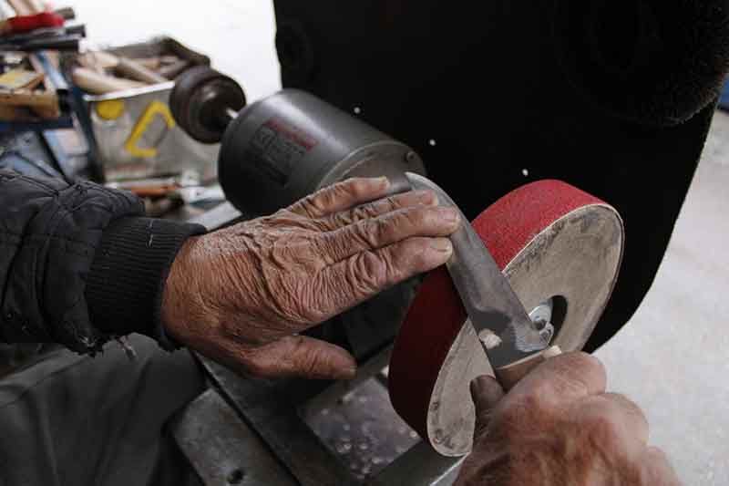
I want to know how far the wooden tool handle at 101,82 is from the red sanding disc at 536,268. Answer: 0.980 m
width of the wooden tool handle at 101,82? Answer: 0.033 m
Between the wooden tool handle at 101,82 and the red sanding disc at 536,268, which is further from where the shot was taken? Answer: the wooden tool handle
